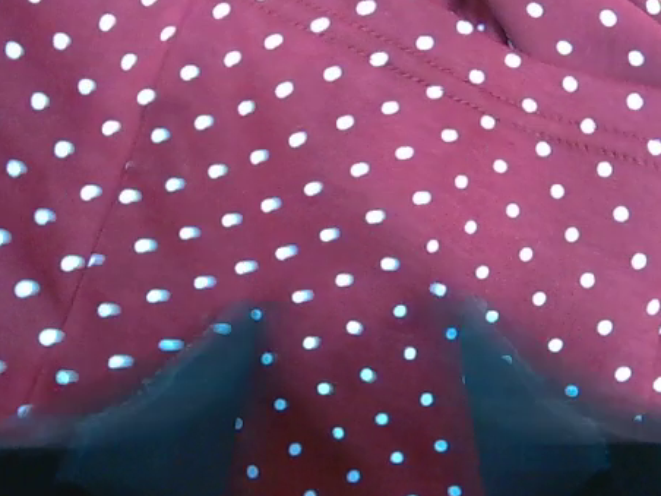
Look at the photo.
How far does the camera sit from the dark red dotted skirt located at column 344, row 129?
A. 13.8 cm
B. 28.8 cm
A
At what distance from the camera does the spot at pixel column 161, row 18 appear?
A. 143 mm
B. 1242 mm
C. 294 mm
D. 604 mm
A
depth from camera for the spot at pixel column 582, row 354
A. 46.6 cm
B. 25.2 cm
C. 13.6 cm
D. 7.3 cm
C
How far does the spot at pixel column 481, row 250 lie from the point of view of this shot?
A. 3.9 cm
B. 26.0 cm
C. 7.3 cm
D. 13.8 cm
D
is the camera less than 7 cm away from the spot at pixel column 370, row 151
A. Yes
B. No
B
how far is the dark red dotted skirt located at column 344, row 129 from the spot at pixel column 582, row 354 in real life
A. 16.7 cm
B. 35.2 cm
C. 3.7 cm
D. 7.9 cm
D
